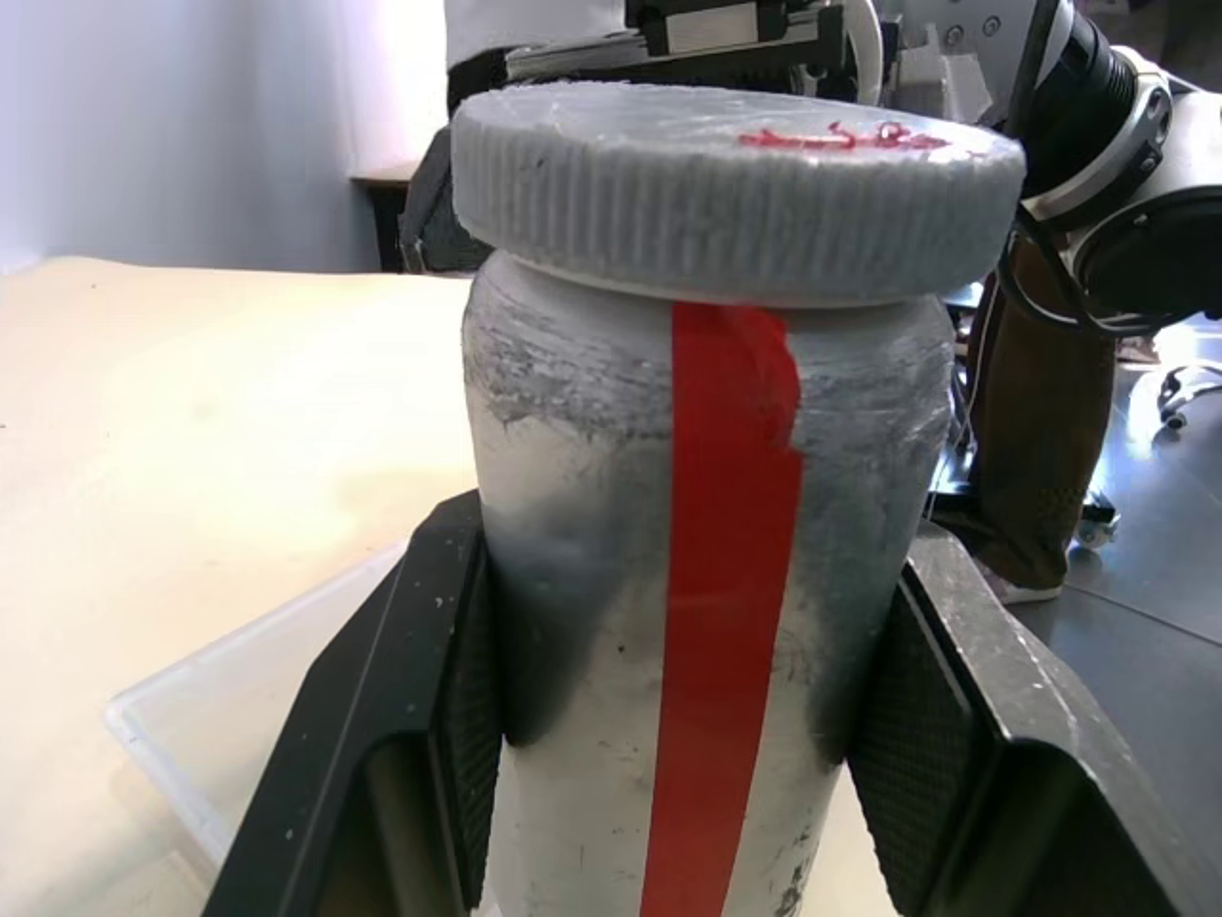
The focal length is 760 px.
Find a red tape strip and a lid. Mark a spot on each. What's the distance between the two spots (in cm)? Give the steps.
Red tape strip: pixel (736, 486), depth: about 5.9 cm
Lid: pixel (715, 195), depth: about 5.3 cm
Offset across the image: about 2.1 cm
Depth offset = 5.9 - 5.3 = 0.6 cm
Distance = sqrt(offset across the image^2 + depth offset^2) = sqrt(2.1^2 + 0.6^2) = 2.2 cm
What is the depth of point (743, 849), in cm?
8.0
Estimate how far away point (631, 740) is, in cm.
7.2
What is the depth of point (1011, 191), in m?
0.060
